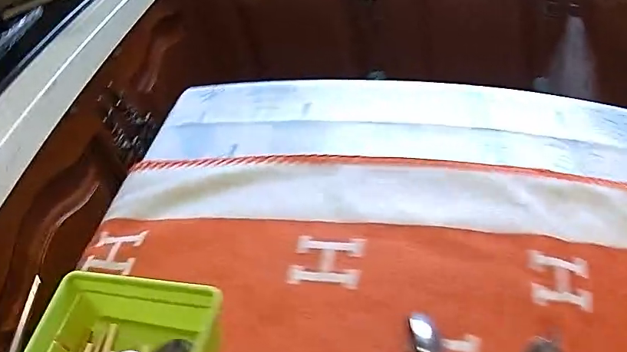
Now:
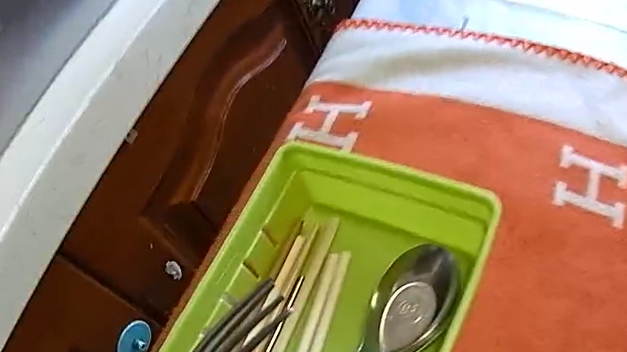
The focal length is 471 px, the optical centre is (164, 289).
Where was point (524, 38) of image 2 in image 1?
[280, 154]
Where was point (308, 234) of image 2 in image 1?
[96, 340]
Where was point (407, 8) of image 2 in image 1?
[188, 144]
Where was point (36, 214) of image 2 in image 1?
out of view
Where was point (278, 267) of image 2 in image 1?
out of view
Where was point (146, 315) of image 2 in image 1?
out of view
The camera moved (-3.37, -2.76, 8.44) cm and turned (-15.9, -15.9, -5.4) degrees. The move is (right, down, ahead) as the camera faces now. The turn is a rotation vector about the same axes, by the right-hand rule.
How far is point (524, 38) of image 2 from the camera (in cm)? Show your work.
In image 1: (280, 154)
Lens distortion: too large to triangulate
Depth ≈ 22.0 cm
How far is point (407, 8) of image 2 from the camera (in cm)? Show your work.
In image 1: (188, 144)
Lens distortion: too large to triangulate
Depth ≈ 28.5 cm
